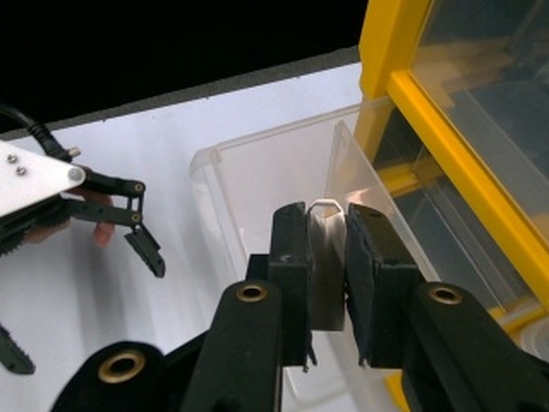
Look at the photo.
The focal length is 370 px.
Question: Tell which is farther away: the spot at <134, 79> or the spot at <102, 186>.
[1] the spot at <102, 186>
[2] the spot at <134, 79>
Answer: [2]

